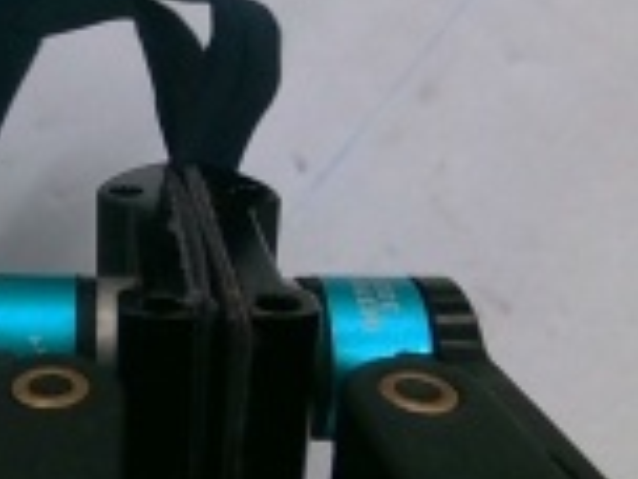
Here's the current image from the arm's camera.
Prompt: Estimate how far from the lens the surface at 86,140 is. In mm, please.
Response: 156 millimeters

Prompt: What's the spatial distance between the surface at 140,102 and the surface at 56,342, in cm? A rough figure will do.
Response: 9 centimeters

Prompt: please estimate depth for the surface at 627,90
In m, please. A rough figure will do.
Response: 0.19 meters

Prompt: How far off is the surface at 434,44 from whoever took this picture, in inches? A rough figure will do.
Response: 7 inches

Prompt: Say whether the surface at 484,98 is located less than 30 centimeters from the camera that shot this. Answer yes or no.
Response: Yes

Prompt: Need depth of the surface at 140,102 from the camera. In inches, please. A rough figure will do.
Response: 6 inches

